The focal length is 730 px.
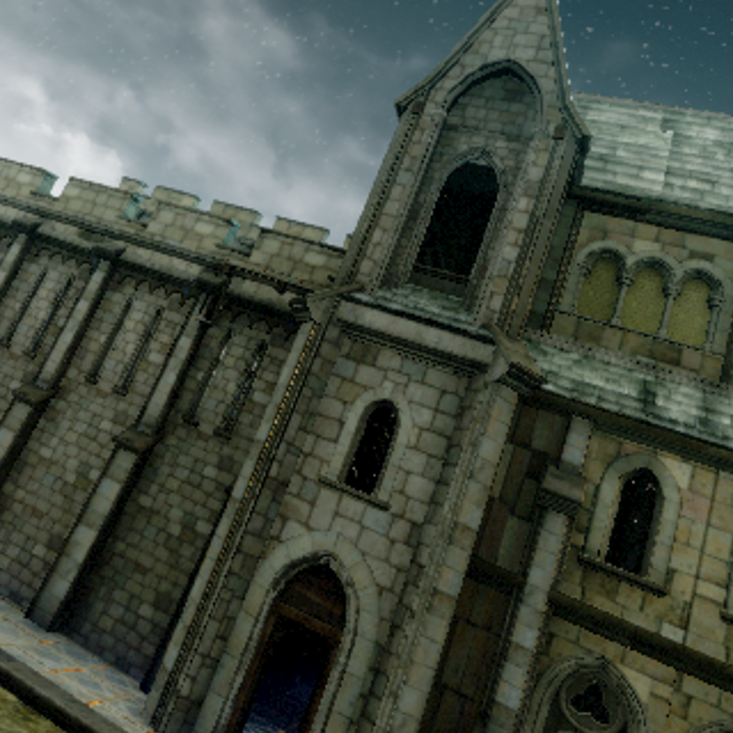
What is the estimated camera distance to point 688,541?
1492cm

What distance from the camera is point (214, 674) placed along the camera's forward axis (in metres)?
14.6

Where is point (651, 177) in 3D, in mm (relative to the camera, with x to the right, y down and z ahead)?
(7042, -4892, 19092)

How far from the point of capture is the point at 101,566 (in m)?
17.5

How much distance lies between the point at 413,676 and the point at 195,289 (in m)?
10.6

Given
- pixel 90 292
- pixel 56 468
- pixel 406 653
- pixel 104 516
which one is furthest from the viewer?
pixel 90 292

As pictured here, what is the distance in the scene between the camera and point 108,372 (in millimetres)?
19203

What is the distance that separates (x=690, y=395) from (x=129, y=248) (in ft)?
46.6

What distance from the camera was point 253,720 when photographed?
58.7 ft

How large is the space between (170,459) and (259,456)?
13.4 ft

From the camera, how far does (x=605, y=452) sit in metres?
15.5

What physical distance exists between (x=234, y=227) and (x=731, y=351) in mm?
12183

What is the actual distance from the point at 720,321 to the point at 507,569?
23.7 feet

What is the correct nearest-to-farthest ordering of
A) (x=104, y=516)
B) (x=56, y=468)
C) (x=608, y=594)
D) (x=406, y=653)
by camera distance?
(x=406, y=653) → (x=608, y=594) → (x=104, y=516) → (x=56, y=468)

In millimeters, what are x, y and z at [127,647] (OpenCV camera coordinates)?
(-5381, 6029, 16841)

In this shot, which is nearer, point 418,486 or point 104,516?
point 418,486

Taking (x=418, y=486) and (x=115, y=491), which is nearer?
(x=418, y=486)

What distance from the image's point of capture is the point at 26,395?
61.1 feet

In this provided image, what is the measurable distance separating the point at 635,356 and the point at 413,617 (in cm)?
764

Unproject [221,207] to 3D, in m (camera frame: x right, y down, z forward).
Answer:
(-7.12, -7.78, 34.21)

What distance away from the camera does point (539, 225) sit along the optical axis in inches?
628

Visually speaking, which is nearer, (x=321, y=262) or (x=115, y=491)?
(x=115, y=491)

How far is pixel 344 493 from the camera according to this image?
15068 mm
